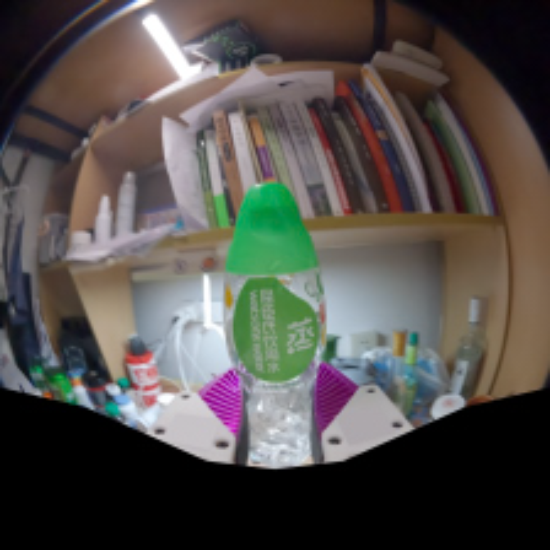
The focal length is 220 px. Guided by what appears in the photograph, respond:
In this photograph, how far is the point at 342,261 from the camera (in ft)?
2.065

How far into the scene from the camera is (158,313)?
69.6 cm

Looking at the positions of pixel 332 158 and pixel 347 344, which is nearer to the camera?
pixel 332 158

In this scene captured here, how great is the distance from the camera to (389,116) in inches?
9.55

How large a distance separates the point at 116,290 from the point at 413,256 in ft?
3.105

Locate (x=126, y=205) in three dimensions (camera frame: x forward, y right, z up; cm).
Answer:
(45.1, -39.9, 18.5)

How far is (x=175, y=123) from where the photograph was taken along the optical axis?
1.124ft

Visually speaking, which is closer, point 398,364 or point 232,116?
point 232,116

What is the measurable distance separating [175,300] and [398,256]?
75.9cm

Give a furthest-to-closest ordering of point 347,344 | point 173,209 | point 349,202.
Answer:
point 347,344 → point 173,209 → point 349,202

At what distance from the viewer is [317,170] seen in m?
0.311

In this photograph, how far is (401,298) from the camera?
60.0 cm

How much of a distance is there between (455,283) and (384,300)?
0.243 metres

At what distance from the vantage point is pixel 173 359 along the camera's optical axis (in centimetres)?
67.7

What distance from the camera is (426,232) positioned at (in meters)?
0.315

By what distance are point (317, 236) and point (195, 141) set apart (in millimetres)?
343

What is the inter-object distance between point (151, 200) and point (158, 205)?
0.159ft

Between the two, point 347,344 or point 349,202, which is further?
point 347,344

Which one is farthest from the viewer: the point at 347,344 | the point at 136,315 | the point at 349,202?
the point at 136,315

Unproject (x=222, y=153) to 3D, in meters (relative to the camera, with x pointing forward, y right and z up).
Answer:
(0.311, -0.089, 0.201)

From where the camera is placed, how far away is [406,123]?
265 millimetres

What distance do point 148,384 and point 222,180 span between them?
582mm

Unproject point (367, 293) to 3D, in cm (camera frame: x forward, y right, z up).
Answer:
(61.7, 28.2, -6.0)
